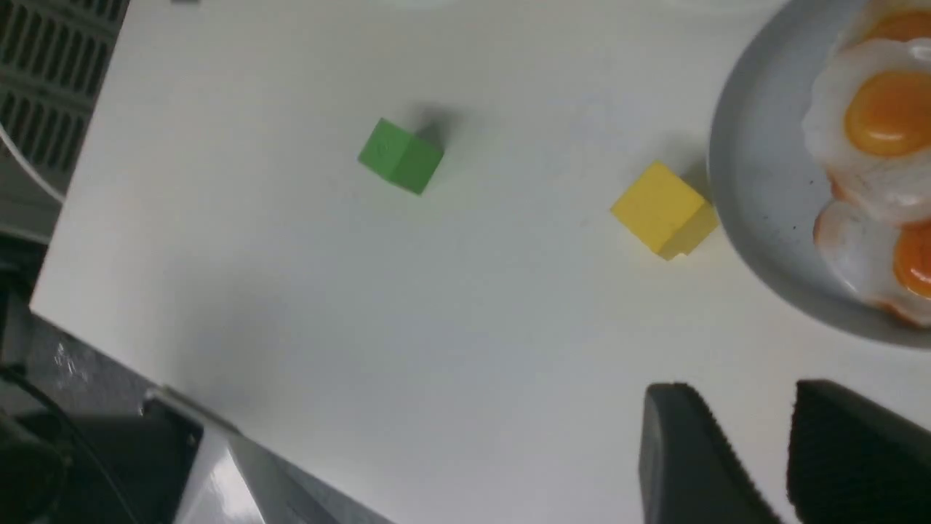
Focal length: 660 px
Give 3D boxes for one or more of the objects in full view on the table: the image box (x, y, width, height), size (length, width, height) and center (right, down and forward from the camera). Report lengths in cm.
1. yellow block: [611, 162, 107, 99]; [3.9, 3.5, 3.5]; [10.7, -2.3, 34.2] cm
2. green block: [359, 119, 85, 76]; [3.4, 2.9, 4.9]; [-3.9, -6.9, 45.0] cm

